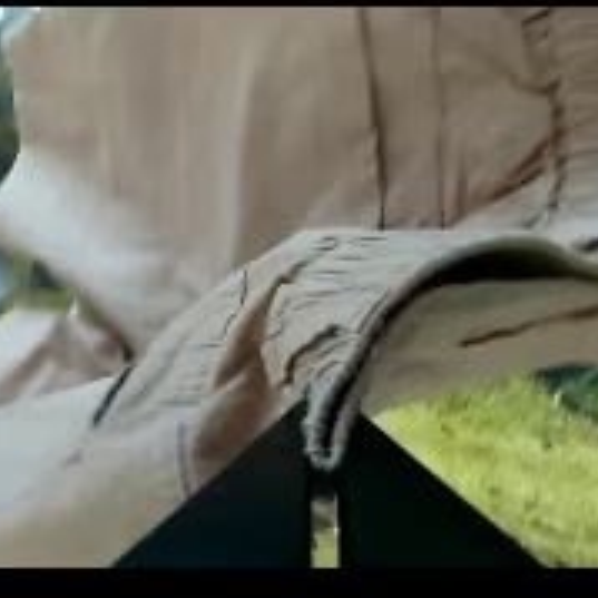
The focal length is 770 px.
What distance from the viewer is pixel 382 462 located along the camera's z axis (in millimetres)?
130

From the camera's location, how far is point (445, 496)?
12.0 centimetres

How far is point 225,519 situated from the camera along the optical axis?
0.107m

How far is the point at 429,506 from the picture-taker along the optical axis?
115mm
